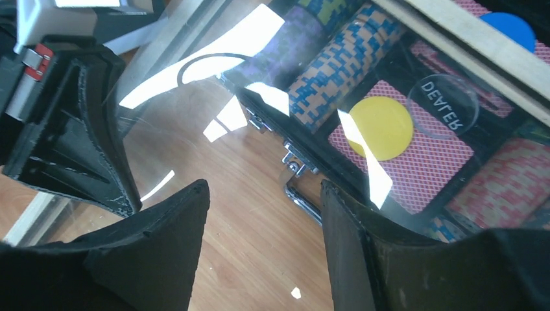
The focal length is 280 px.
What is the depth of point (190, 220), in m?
0.118
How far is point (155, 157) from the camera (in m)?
0.265
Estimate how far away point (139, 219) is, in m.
0.092
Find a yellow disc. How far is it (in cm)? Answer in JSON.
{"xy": [381, 116], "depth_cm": 21.0}
